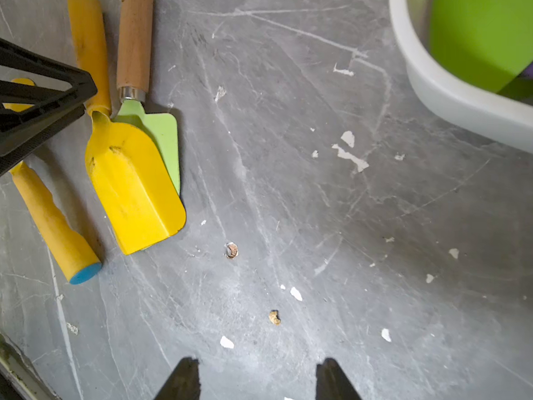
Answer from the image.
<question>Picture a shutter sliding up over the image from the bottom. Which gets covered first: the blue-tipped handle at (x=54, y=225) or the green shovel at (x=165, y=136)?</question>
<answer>the blue-tipped handle</answer>
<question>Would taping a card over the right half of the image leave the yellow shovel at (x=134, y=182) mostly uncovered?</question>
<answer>yes</answer>
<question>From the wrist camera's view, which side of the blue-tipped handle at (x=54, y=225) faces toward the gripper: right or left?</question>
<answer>right</answer>
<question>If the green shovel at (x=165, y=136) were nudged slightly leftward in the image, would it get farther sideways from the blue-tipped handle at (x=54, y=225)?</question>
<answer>no</answer>
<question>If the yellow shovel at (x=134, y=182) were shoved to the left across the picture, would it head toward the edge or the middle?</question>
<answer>the edge</answer>
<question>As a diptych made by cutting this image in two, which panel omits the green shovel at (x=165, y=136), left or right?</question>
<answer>right</answer>
